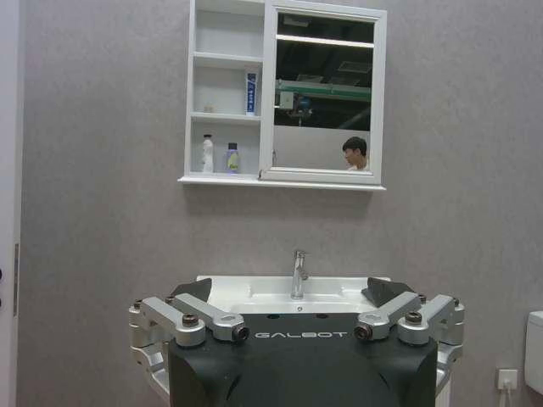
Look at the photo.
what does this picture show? a dark robot body with two silver arms in front of a bathroom sink, with a mirrored cabinet on the wall above.
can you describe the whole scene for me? it's a bathroom-like space with a plain grey wall, a sink with a metal tap, and a wall cabinet holding a few toiletries. a robot stands in front of the sink, and the cabinet's mirror reflects a person with dark hair. there's a power outlet low on the wall to the right.
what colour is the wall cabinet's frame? white
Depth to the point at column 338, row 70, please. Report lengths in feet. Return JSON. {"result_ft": 4.2}
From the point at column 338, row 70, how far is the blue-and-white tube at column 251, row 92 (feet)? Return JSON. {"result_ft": 1.1}
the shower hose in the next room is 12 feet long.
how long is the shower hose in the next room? 12 feet
